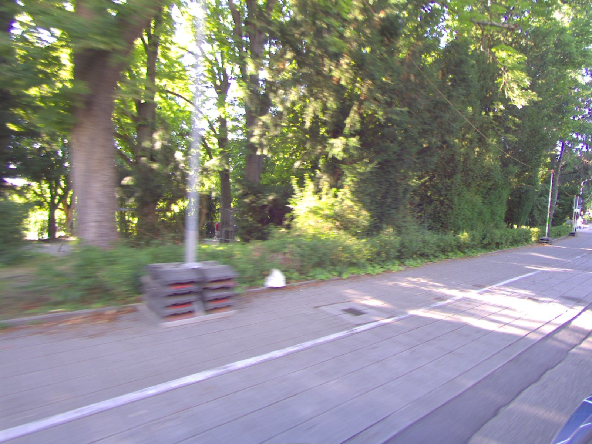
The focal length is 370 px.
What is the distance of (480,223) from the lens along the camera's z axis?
43.0ft

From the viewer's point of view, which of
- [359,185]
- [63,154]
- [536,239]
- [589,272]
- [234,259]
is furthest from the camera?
[63,154]

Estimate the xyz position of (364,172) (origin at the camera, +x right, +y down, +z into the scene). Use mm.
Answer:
(1520, -1052, 8111)

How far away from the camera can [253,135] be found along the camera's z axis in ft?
31.8

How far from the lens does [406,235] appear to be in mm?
10250

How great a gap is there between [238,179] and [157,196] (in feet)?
8.84

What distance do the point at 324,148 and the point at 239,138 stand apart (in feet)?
20.6

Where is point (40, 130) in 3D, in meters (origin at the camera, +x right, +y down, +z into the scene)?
(-3.77, -1.30, 5.46)

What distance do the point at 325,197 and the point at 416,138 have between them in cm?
269

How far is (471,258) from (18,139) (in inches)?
519

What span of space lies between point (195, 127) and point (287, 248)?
3232 mm

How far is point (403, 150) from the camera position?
8.58 metres

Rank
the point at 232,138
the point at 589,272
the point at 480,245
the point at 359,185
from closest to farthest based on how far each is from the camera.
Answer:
the point at 359,185, the point at 589,272, the point at 480,245, the point at 232,138

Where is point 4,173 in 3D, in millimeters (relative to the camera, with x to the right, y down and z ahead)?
(-6784, -1080, 8625)

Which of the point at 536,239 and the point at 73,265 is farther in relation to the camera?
the point at 536,239

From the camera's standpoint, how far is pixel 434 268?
8.45m

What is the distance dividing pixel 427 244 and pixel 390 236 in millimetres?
1648

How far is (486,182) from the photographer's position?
13.1m

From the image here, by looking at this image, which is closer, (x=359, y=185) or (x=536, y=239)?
(x=359, y=185)

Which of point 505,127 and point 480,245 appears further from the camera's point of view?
point 505,127

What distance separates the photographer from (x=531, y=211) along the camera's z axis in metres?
20.0

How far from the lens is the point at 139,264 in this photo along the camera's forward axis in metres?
4.95

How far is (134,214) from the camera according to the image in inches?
417
